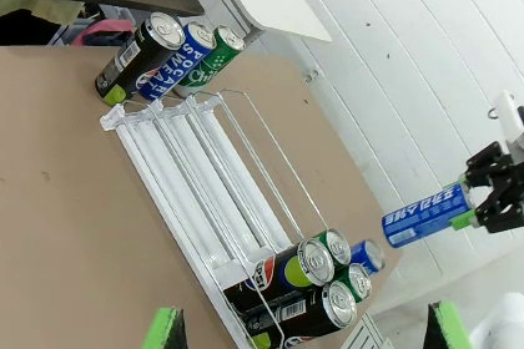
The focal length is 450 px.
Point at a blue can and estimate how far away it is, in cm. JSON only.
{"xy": [198, 39], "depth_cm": 58.9}
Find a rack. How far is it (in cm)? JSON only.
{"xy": [223, 224], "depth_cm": 63.1}
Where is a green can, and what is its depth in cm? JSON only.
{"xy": [230, 44], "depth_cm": 64.7}
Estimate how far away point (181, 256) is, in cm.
56.0
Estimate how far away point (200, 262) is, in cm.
56.2
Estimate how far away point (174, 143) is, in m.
0.641
